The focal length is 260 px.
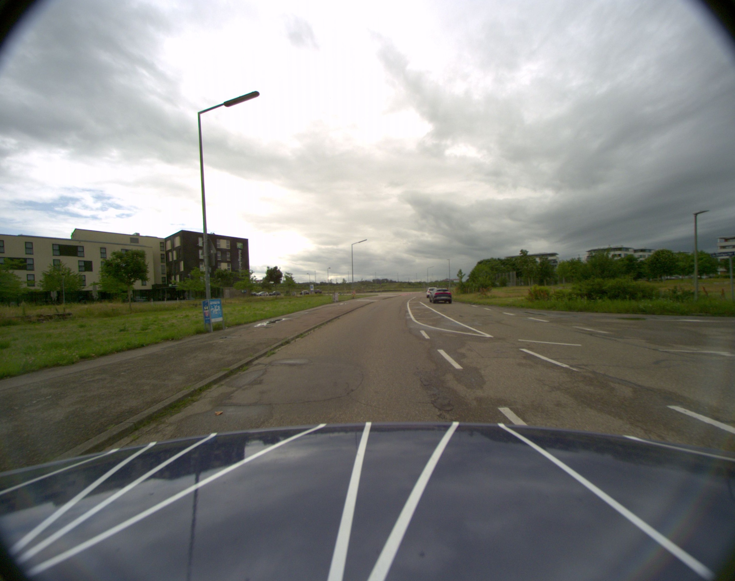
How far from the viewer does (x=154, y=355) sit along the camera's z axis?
6.90m

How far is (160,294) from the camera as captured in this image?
6128 centimetres

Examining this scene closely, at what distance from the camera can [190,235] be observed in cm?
6037

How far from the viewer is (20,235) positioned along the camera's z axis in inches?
1865

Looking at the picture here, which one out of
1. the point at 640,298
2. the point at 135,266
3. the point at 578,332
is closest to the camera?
the point at 578,332

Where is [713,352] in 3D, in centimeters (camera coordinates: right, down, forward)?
(812, 140, 608)

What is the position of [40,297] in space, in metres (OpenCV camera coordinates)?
(-62.59, 0.84, 49.13)

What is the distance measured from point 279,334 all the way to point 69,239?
2911 inches

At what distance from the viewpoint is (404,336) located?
30.5 feet

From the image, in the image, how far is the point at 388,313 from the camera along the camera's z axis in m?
17.3

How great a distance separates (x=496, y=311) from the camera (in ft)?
56.2

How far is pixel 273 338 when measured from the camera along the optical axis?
899 centimetres

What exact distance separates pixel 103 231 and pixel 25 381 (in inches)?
3021

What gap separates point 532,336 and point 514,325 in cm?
242

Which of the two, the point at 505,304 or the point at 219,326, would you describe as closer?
the point at 219,326

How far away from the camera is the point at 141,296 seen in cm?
6085

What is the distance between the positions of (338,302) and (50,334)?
20.2 m

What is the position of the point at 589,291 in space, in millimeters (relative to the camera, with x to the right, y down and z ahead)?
(14658, -125, 17115)

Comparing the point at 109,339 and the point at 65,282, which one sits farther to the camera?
the point at 65,282

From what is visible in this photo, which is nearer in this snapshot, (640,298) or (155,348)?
(155,348)

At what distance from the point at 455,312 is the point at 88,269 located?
245ft

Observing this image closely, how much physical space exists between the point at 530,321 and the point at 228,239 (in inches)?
2843

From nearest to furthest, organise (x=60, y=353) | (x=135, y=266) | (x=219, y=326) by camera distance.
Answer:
(x=60, y=353)
(x=219, y=326)
(x=135, y=266)
